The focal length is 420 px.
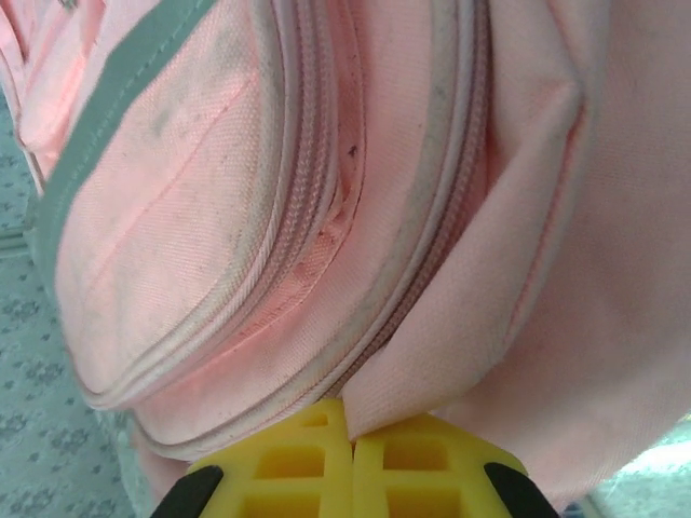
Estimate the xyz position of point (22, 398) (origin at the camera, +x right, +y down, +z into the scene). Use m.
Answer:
(-0.499, 0.215, 0.639)

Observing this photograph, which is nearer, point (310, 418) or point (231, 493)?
point (231, 493)

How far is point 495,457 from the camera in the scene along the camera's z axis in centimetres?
6.5

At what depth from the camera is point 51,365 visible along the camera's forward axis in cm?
68.0

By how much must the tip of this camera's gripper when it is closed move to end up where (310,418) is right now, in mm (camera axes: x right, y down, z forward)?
(-8, -5, -14)

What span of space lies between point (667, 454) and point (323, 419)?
0.139 meters

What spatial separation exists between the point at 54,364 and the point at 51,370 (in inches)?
0.44

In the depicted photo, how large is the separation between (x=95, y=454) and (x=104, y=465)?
0.072 ft

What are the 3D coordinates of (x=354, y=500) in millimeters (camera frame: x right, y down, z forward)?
(1, 33, 57)

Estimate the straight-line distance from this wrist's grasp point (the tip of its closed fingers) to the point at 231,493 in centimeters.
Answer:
4.0

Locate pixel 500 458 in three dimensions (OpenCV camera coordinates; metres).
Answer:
(0.024, 0.031, 0.065)

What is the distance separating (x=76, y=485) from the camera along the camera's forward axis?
62.7cm

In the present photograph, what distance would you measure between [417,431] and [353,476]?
0.016 meters

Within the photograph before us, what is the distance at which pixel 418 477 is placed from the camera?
60mm

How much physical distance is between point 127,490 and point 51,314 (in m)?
0.327

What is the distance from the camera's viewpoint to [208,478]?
6.1cm

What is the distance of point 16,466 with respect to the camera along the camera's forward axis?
59.9 centimetres

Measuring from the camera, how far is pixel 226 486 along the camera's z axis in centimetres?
5.9

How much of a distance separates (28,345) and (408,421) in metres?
0.804

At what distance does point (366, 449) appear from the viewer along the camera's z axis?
0.068 m

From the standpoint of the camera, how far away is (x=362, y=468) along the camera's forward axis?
0.206ft
